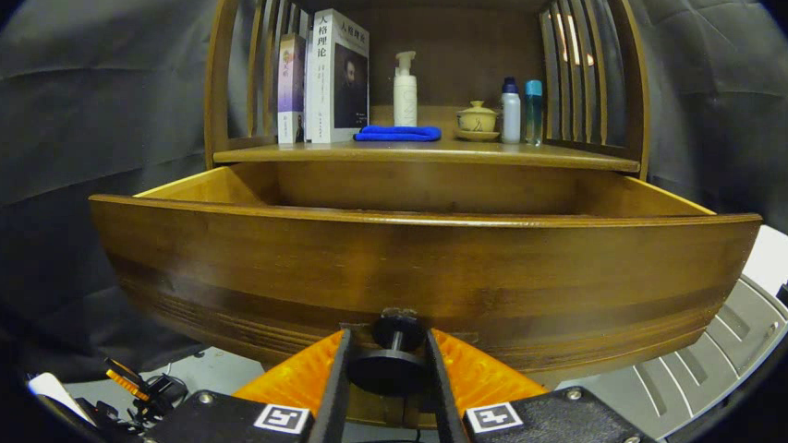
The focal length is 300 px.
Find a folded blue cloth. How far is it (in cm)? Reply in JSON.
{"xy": [397, 133], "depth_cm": 50.2}
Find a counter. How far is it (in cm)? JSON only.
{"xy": [573, 155], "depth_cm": 30.1}
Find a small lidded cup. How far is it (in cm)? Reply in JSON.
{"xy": [477, 118], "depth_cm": 49.5}
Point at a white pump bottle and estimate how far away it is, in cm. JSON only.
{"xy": [405, 90], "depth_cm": 52.3}
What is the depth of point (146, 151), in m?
0.706
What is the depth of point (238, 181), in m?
0.371
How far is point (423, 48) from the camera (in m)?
0.586
